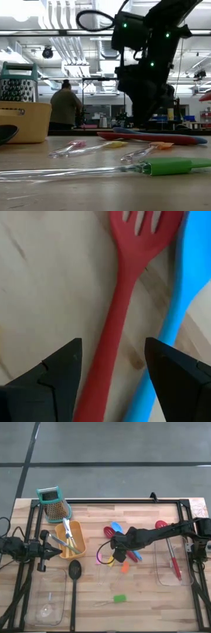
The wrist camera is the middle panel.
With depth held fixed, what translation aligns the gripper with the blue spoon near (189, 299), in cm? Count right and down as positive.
(+5.7, -1.7)
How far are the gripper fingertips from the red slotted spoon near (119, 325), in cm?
3.6
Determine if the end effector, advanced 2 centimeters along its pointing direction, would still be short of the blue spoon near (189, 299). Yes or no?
yes
